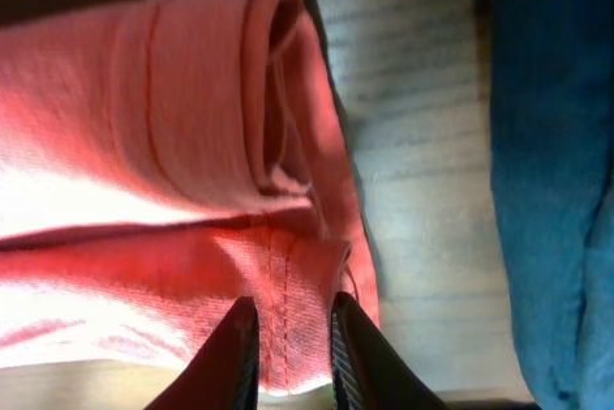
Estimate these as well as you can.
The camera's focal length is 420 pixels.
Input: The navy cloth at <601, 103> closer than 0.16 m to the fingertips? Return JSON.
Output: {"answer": true}
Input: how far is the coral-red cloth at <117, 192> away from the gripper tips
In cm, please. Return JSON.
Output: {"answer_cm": 5.2}
